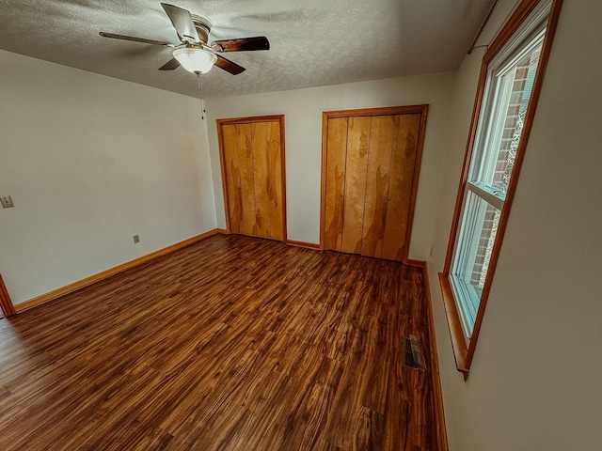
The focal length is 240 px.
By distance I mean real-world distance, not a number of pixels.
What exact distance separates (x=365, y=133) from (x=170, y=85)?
102 inches

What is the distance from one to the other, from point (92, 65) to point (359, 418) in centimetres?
375

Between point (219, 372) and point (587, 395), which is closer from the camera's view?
point (587, 395)

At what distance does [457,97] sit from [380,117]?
0.81 m

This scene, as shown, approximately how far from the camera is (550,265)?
0.56 m

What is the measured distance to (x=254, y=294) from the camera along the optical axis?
8.27ft

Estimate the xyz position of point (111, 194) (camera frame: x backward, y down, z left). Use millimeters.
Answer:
(-2869, -382, 2299)

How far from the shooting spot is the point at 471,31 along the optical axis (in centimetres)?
169

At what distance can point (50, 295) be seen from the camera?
8.15 ft

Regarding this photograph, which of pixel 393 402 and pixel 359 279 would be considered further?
pixel 359 279

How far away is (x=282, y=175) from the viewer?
12.0 ft

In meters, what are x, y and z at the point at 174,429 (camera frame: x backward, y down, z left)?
(-1.30, 1.13, 0.70)

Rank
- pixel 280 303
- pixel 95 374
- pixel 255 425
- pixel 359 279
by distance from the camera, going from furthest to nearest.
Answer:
pixel 359 279, pixel 280 303, pixel 95 374, pixel 255 425

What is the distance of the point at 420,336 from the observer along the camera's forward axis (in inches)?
76.4

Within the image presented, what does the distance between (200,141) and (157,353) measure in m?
3.27

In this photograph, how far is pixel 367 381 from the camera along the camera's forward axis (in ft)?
5.13

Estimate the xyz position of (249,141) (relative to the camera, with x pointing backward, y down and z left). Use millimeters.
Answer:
(-3738, -1331, 810)

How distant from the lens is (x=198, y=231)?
413 centimetres

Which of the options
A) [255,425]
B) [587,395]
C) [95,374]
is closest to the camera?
[587,395]

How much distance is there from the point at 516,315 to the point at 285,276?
2.39m

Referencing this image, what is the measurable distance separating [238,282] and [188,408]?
142cm

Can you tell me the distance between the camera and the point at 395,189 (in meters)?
3.02

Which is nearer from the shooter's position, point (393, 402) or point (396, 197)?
point (393, 402)
